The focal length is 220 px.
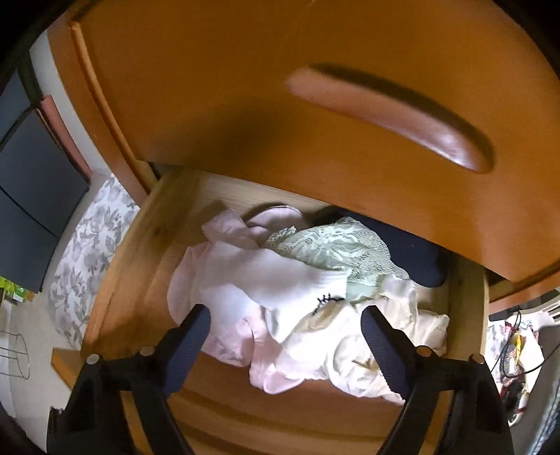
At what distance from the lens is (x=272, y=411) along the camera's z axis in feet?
0.52

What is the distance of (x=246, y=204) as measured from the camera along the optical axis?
0.25 meters

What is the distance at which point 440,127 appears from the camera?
0.06 m

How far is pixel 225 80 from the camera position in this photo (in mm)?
72

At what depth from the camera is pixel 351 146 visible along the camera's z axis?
0.09 m

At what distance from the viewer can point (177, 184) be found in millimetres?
200

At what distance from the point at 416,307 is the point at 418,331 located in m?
0.03

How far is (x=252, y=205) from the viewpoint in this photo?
0.807 ft

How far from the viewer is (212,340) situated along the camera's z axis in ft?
0.56

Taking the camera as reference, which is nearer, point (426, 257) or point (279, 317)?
point (279, 317)

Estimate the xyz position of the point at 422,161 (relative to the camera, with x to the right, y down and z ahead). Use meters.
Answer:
(0.063, -0.039, 0.078)

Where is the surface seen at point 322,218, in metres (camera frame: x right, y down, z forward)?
(0.044, -0.032, 0.239)

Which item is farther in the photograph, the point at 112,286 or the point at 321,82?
the point at 112,286

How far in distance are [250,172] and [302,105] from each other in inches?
2.34

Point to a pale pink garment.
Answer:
[226,231]

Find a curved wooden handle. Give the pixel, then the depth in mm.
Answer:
(384, 112), 67 mm

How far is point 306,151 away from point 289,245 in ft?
0.26

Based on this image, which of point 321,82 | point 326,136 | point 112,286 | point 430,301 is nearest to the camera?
point 321,82

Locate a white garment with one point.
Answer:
(245, 284)

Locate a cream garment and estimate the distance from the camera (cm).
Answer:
[346, 353], 15.6 cm

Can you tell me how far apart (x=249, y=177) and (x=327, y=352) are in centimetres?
14.3
